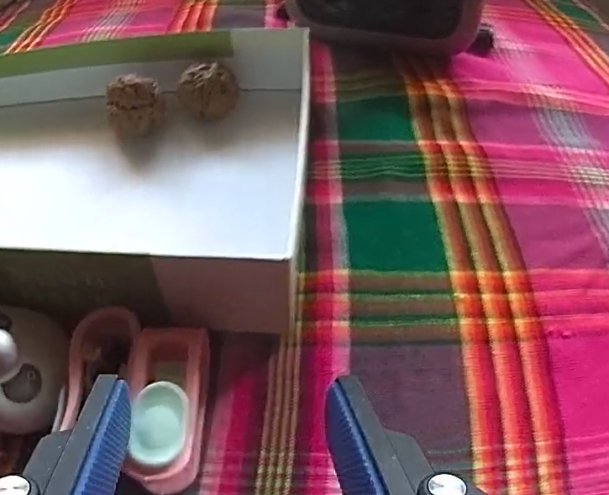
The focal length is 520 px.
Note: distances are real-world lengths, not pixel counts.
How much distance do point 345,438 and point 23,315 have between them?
108 millimetres

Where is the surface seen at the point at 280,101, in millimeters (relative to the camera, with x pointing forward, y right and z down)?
(246, -10, -71)

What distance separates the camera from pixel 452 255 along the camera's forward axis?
183 mm

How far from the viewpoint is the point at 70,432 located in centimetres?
8.7

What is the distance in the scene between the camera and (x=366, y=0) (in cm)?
25.8

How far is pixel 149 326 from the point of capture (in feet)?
0.51

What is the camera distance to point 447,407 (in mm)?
144

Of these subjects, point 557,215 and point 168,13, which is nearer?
point 557,215

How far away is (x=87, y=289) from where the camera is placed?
5.77 inches

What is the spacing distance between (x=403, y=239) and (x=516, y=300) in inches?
1.85

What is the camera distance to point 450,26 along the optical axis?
0.26 metres

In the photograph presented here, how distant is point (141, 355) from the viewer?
134 mm

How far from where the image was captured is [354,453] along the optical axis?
0.307ft

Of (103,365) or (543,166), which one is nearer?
(103,365)

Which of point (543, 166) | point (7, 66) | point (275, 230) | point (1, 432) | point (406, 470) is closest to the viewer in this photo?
point (406, 470)

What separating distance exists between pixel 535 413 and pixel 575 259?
0.228 ft

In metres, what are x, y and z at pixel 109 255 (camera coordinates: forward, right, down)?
(0.135, -0.053, 0.002)

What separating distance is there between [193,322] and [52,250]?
0.156 feet

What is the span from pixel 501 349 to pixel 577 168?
0.371ft

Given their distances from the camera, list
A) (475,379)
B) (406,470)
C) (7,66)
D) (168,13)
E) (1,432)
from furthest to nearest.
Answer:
(168,13)
(7,66)
(475,379)
(1,432)
(406,470)

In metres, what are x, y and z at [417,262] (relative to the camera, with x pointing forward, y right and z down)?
(0.180, 0.040, 0.005)

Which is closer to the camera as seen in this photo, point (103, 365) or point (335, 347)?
point (103, 365)

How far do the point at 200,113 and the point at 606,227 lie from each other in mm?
187
